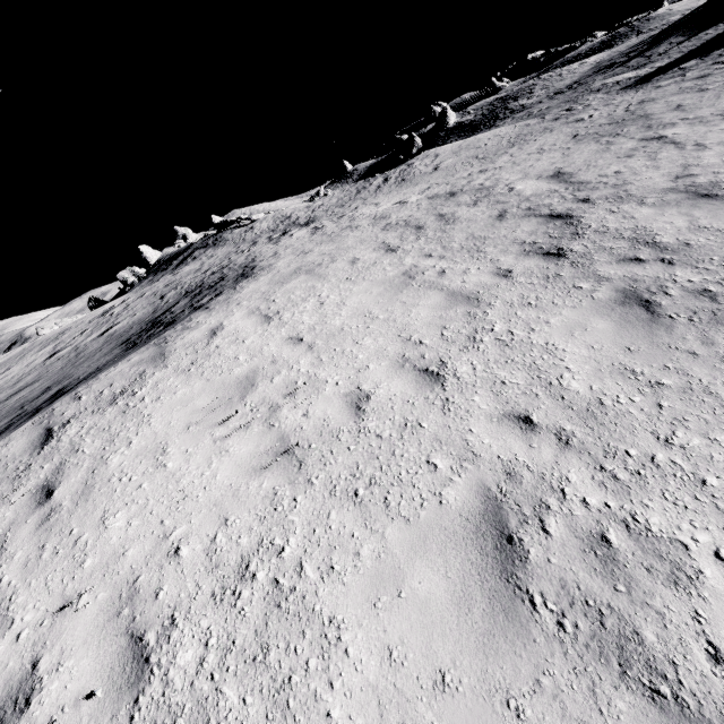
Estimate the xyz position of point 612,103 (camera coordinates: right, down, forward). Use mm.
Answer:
(12762, -13166, 18438)

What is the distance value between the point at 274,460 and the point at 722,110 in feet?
52.1

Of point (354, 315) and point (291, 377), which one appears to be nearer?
point (291, 377)

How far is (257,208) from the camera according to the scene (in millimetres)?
75062

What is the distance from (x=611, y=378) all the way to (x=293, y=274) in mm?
8257

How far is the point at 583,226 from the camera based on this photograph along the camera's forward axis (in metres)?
7.65

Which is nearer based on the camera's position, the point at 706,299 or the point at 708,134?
the point at 706,299

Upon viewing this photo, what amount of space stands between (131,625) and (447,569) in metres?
2.79

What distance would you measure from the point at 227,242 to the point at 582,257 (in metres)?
27.9

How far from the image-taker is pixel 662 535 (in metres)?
2.83

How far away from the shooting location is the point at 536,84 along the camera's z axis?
48.6m

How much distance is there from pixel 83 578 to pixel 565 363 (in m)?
5.82

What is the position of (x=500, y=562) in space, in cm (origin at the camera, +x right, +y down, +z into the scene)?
(112, 163, 293)

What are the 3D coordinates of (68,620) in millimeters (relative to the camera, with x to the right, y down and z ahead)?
(-2710, 2386, 3342)

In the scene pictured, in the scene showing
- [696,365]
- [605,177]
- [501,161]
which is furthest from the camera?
[501,161]

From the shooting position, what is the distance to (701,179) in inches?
300

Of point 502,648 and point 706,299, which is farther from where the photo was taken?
point 706,299

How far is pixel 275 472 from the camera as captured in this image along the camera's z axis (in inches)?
168

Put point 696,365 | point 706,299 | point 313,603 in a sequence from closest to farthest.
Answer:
1. point 313,603
2. point 696,365
3. point 706,299

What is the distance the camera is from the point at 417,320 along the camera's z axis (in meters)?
6.28

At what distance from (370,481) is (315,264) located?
8163 mm

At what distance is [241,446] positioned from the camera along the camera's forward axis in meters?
4.72

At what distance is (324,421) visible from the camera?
481 centimetres
